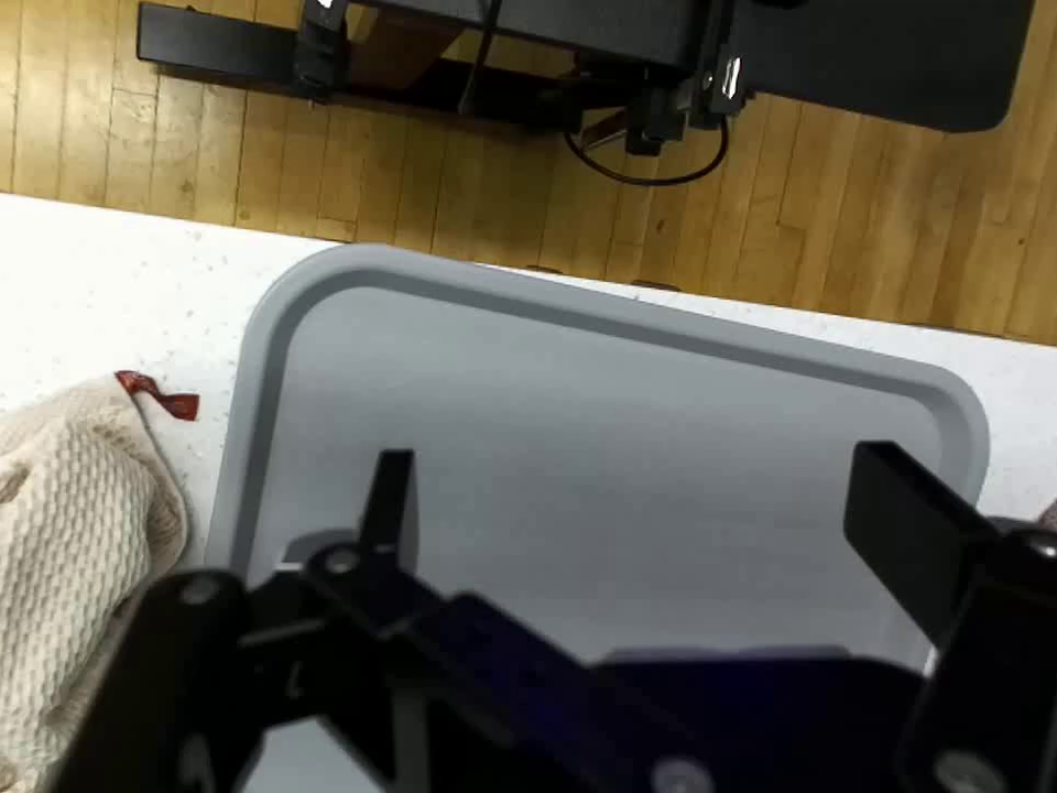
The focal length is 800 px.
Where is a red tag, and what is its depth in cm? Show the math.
Location: (157, 397)
Endpoints: (118, 380), (197, 410)
Apparent span = sqrt((197 - 118)^2 + (410 - 380)^2) = 85 px
Actual span: about 3.6 cm
Depth = focal length * actual span / apparent span = 800 * 3.6 / 85 = 33.9 cm
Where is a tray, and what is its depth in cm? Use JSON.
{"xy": [562, 441], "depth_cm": 41.2}
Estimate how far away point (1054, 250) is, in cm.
150.1
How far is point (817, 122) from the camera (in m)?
1.347
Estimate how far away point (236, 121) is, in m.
1.158
